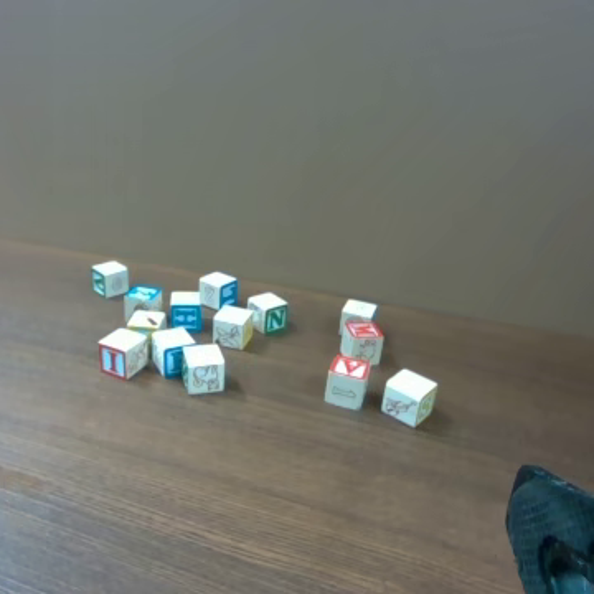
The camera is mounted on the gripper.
1. To place a caption next to the blue-marked cube at [170, 339] inside the gap between the blue-marked cube at [170, 339] and the gripper, should it sit to the left or right of the blue-marked cube at [170, 339]?
right
2. To guard the cream cube at [410, 395] against a sideways collision with the blue-marked cube at [170, 339], on which side of the cream cube at [410, 395] should a bumper go, right or left?
left
